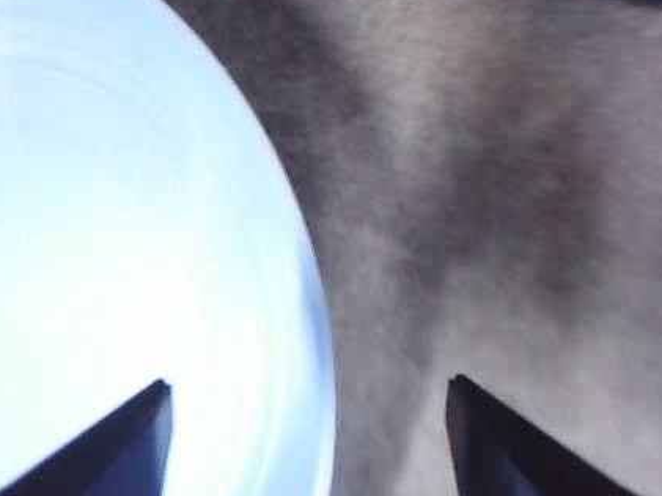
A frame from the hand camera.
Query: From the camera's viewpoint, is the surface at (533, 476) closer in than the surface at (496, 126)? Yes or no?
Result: yes
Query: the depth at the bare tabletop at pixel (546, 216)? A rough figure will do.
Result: 14 centimeters
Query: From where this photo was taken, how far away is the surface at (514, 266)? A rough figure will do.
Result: 14 centimeters
